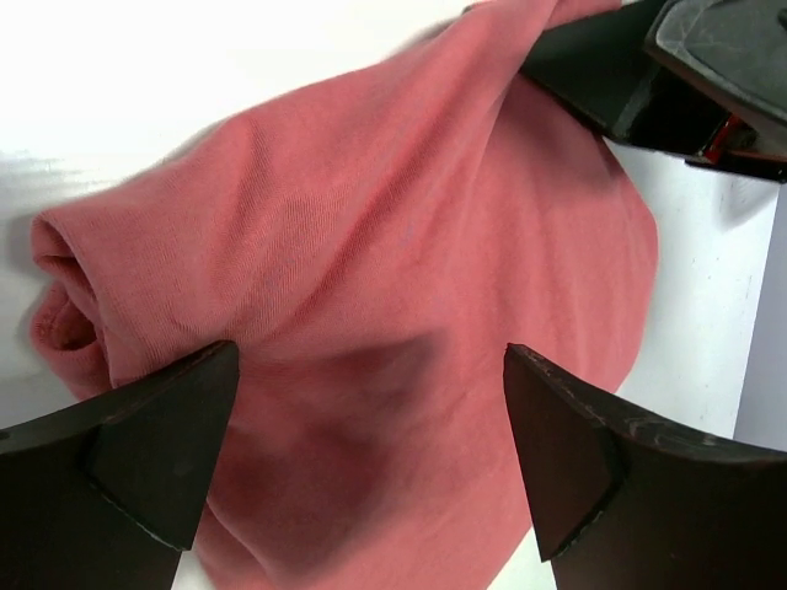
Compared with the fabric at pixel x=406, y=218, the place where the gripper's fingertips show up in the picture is lower.
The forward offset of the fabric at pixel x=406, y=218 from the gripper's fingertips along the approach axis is 43 millimeters.
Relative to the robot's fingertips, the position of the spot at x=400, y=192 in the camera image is higher.
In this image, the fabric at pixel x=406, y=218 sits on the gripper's right.
